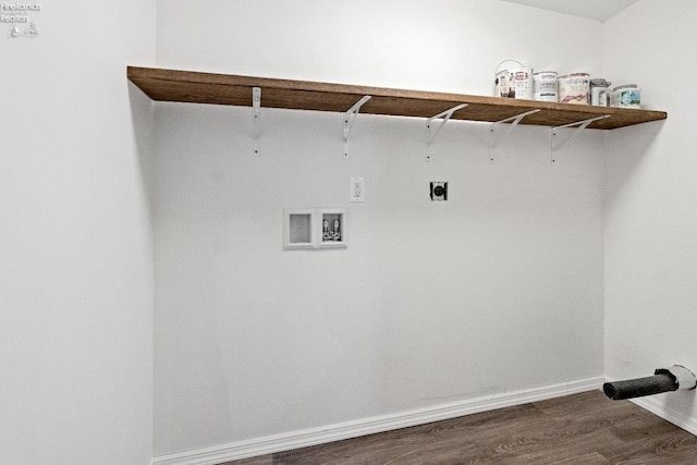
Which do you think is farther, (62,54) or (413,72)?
(413,72)

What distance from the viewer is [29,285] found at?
73 centimetres

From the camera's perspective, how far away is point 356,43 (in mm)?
1898

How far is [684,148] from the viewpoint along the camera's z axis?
1975 mm

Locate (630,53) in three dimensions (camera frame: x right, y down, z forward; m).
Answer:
(1.67, -1.06, 2.23)

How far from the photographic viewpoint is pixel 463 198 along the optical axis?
2.10 m

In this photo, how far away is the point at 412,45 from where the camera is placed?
1985mm

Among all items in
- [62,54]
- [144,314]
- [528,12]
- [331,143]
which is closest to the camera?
[62,54]

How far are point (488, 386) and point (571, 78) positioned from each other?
1769mm

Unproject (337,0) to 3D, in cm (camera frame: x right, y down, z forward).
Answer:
(-6, -115, 186)

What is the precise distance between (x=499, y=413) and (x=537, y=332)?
1.72ft

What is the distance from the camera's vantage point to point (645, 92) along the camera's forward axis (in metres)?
2.16

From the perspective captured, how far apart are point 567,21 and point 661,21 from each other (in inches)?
18.2

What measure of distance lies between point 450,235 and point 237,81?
132 centimetres

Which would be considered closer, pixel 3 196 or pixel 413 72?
pixel 3 196

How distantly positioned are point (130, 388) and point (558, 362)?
2.30 m

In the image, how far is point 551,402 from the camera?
7.39 feet

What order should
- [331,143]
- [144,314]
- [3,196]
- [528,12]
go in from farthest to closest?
[528,12] → [331,143] → [144,314] → [3,196]

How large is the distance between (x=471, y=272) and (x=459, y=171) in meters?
0.57

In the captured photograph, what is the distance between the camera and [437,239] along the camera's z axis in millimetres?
2057

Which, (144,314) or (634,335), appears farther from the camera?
(634,335)

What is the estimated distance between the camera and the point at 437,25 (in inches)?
79.7

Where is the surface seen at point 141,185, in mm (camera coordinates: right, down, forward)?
(-791, -179, 1437)
